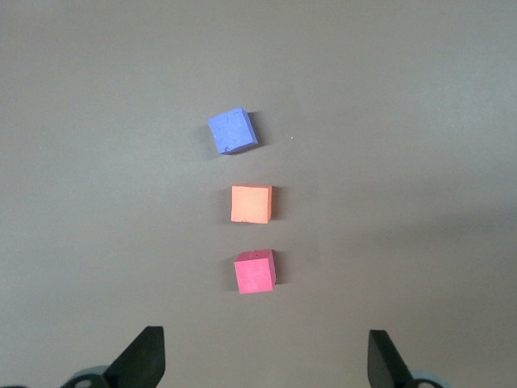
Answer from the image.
The span of the orange block from edge to edge is 0.065 meters.
For the purple-blue cube at pixel (233, 131), the width is 0.064 meters.
